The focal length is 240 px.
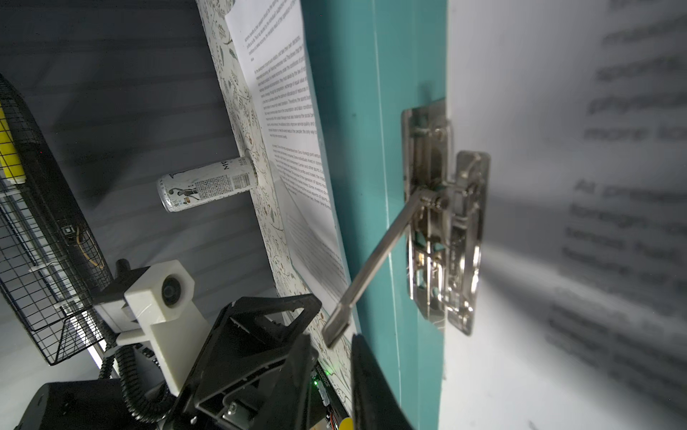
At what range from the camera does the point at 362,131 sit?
12.0 centimetres

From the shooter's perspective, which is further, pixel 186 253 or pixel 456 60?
pixel 186 253

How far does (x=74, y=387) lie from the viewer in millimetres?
178

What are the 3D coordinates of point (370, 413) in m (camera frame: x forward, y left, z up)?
(0.061, -0.010, -0.048)

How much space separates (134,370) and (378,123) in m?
0.227

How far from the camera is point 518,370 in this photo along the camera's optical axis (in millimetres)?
82

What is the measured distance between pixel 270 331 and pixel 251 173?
269 mm

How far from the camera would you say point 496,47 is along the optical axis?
61 millimetres

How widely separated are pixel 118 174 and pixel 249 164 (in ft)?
0.925

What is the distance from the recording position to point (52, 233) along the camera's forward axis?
0.439m

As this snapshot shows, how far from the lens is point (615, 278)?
55 mm

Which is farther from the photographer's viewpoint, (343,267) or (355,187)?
(343,267)

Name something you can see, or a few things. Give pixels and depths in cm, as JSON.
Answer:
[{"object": "silver clip", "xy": [446, 230], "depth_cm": 9.0}]

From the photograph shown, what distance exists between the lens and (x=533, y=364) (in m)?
0.078

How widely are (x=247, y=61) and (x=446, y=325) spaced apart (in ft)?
0.948

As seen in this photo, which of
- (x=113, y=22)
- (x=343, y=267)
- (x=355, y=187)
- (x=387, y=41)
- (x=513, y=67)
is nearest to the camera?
(x=513, y=67)

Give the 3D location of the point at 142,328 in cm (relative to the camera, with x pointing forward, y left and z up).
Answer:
(15.9, 12.4, -7.3)

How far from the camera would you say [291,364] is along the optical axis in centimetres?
7.6
